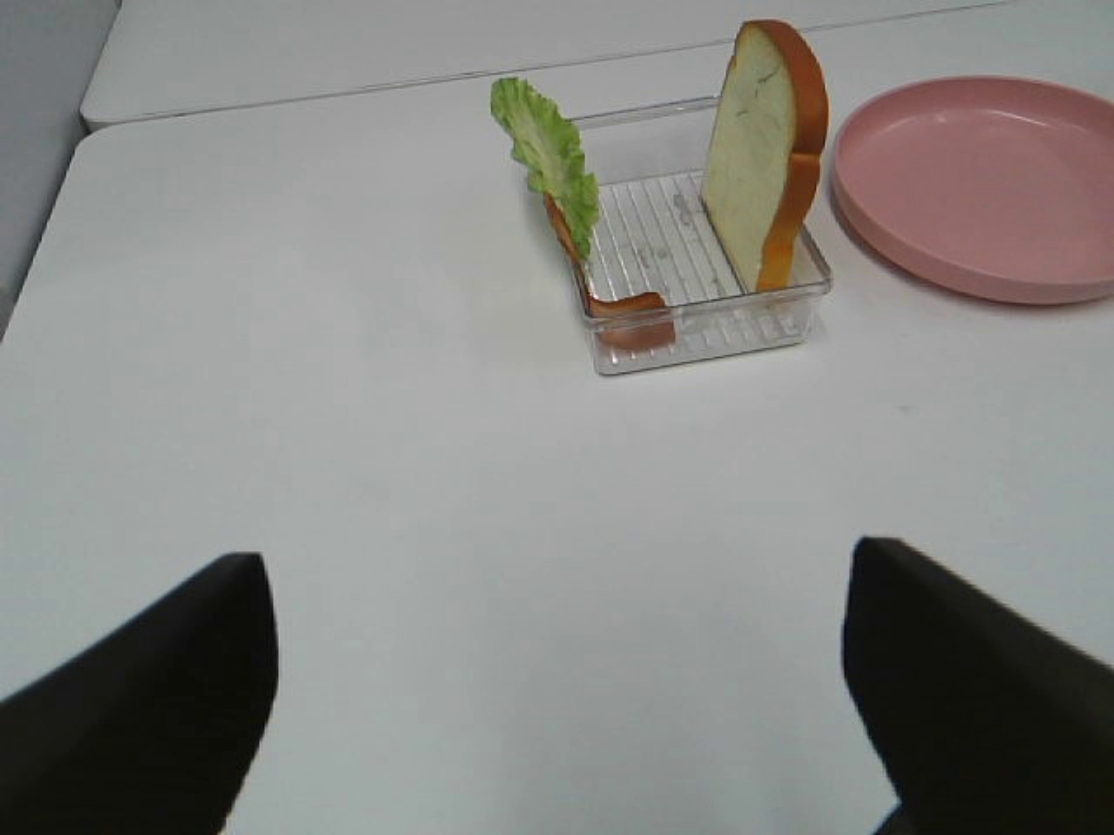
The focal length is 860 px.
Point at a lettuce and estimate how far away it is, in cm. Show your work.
Pixel: (547, 140)
Endpoints: (508, 78), (591, 227)
Apparent size = √((591 - 508)² + (227 - 78)²) = 171 px
Real size ≈ 10.5 cm
Distance from the camera = focal length × real size / apparent size = 860 × 10.5 / 171 = 52.8 cm
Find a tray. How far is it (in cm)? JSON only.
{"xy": [655, 244], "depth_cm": 55.0}
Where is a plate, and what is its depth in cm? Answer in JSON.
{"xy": [977, 181], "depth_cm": 56.4}
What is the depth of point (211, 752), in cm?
10.0
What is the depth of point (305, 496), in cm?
43.3
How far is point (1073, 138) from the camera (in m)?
0.576
